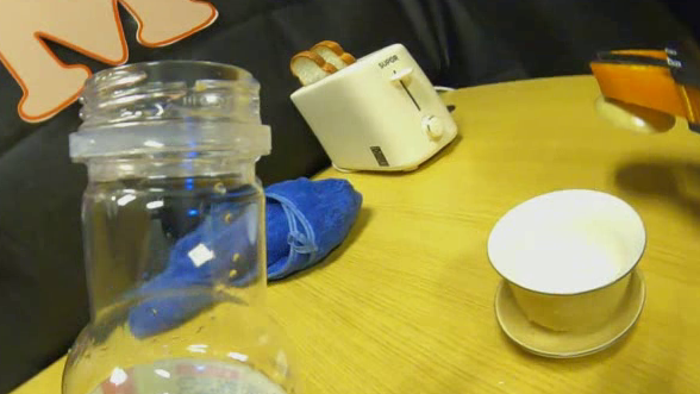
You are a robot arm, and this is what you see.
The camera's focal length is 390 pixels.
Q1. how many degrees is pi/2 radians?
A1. 90 degrees

Q2. Camera-to-bottle at column 177, row 330 range? Roughly is fine. Answer in a sentence.
A2. The estimated depth of the bottle at column 177, row 330 from the camera is 0.07 m.

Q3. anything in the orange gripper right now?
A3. It looks to be holding or touching a pale rounded object, possibly a lid.

Q4. So how far is the spot at pixel column 113, row 291 from the spot at pixel column 356, row 370? Roughly is fine. Answer in a sentence.
A4. The 3D distance between the spot at pixel column 113, row 291 and the spot at pixel column 356, row 370 comes to 0.19 m.

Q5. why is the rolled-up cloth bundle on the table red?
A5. It's not red, the bundle is blue.

Q6. camera to the spot at pixel column 308, row 232 distance pls
Roughly is fine. Answer in a sentence.
A6. Seen from the camera, the spot at pixel column 308, row 232 lies at a depth of 0.34 m.

Q7. Based on this photo, what's the distance between the bottle at column 177, row 330 and the spot at pixel column 375, row 106? Roughly is fine. Answer in a sentence.
A7. In the real scene, the bottle at column 177, row 330 and the spot at pixel column 375, row 106 are separated by 0.42 m, point to point.

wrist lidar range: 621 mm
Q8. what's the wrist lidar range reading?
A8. 621 mm

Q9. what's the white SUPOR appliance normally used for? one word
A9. Toasting

